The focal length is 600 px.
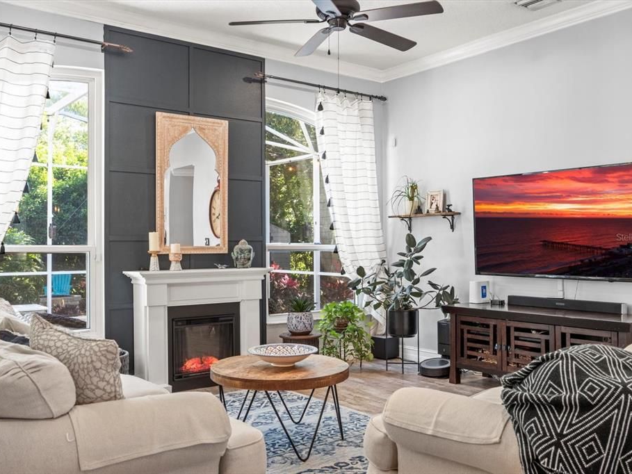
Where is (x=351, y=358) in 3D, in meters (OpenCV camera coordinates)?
(0.34, 1.15, 5.67)

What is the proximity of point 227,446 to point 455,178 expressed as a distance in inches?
161

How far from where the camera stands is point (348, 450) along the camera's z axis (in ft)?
11.0

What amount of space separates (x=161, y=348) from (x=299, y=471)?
196 centimetres

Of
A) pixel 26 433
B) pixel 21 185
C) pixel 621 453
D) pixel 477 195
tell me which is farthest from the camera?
pixel 477 195

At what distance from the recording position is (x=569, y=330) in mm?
4285

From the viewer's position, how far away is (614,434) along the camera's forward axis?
59.4 inches

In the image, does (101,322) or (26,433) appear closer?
(26,433)

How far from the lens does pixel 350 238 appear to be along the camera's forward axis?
6.02 m

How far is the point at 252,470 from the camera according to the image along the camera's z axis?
2.25m

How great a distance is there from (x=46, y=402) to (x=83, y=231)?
3.01 m

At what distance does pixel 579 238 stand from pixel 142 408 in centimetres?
376

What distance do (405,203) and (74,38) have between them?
3.41 metres

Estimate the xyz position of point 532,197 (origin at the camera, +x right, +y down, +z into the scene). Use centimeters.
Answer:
(179, -33, 496)

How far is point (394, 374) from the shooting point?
5428 mm

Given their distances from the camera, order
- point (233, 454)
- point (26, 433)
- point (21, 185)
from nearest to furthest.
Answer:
point (26, 433) → point (233, 454) → point (21, 185)

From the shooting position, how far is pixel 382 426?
217 centimetres

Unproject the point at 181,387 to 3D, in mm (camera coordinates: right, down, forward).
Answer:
(-1070, 1200, 4723)

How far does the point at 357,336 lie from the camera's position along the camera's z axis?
5.57 metres

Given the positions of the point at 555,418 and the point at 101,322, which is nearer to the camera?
the point at 555,418

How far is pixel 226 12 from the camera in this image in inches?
185

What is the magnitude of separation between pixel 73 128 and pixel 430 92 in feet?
11.1

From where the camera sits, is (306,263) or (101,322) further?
(306,263)
